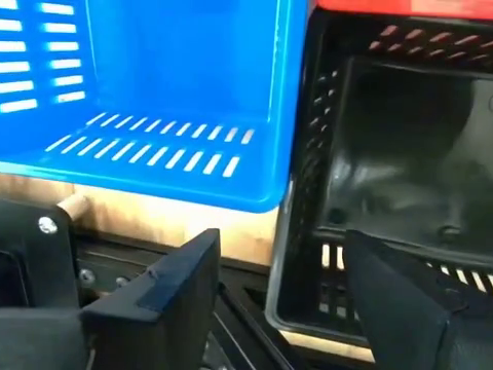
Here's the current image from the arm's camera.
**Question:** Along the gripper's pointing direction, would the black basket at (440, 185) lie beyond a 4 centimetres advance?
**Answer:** Yep.

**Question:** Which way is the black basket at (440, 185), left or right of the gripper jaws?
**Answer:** right

